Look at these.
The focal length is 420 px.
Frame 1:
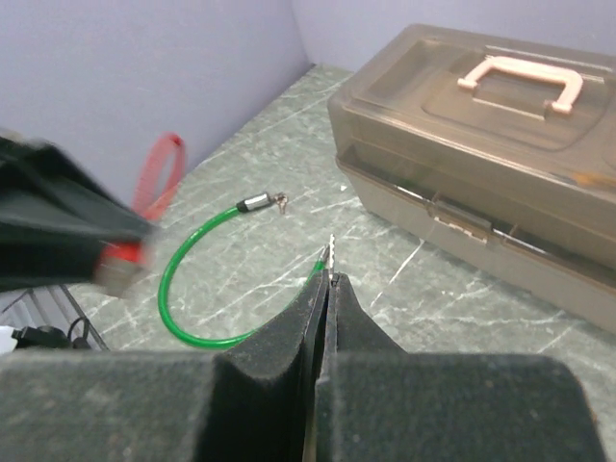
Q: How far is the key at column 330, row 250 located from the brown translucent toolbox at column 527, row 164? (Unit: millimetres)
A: About 323 mm
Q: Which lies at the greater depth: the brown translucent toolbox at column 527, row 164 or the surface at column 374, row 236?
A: The surface at column 374, row 236
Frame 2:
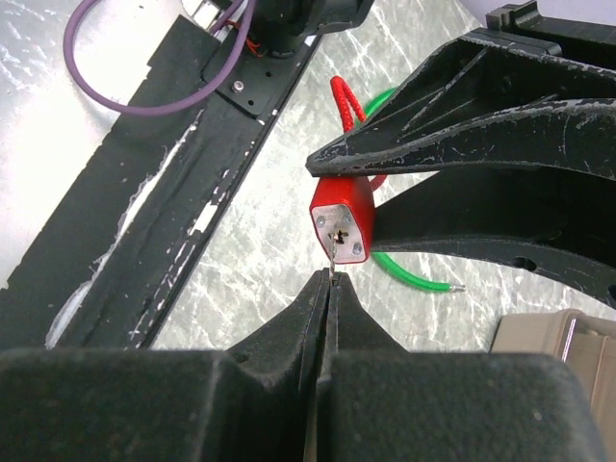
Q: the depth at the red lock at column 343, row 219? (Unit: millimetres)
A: About 158 mm
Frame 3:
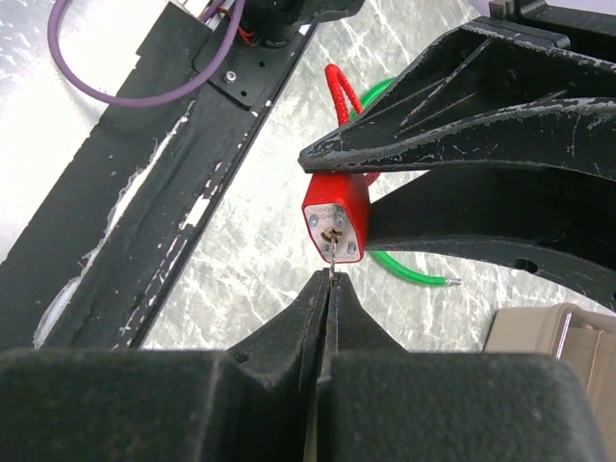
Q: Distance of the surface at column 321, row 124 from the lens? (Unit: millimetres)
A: About 484 mm
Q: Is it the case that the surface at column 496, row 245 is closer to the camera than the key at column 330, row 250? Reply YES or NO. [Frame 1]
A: YES
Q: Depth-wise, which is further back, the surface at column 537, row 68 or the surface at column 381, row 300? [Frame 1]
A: The surface at column 381, row 300
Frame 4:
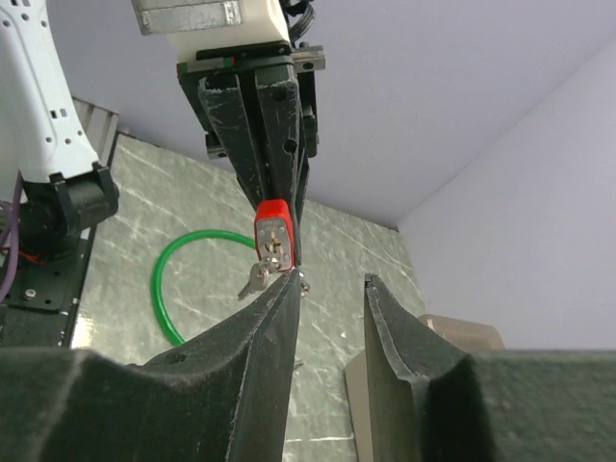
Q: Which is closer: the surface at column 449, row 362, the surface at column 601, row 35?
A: The surface at column 449, row 362
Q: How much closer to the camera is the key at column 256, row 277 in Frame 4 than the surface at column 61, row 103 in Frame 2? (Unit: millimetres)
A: 160 mm
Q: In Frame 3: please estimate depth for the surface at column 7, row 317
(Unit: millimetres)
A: About 351 mm
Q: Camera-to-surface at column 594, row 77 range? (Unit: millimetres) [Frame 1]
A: About 389 mm
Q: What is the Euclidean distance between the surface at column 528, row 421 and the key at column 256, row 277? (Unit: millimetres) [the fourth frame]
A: About 197 mm
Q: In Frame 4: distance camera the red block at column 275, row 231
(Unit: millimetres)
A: About 223 mm
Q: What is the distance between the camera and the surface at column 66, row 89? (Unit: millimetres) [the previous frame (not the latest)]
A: About 376 mm
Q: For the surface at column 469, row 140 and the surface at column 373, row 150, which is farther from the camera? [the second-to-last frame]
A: The surface at column 373, row 150
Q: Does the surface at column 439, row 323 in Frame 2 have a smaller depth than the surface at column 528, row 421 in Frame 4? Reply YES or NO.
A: NO
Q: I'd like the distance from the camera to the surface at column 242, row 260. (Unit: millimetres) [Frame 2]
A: About 441 mm
